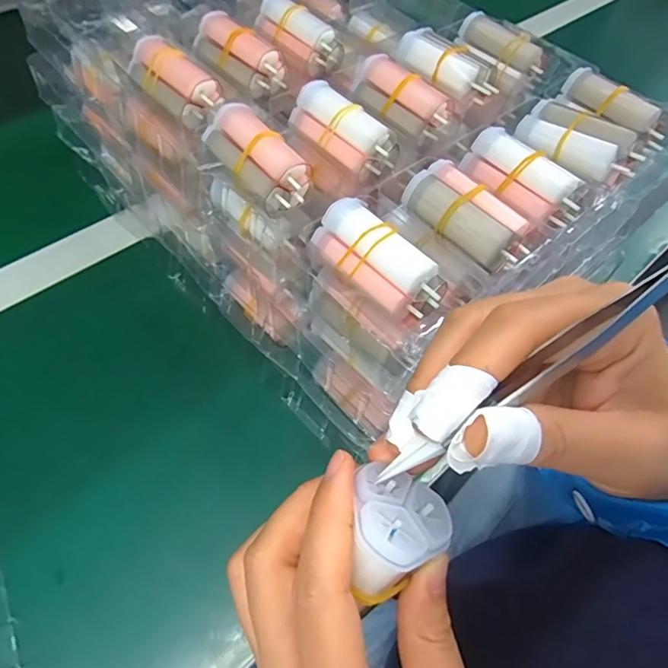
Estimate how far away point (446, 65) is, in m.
0.325
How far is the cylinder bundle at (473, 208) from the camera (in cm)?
25.7
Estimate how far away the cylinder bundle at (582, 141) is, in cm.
28.7
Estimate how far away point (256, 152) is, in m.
0.263
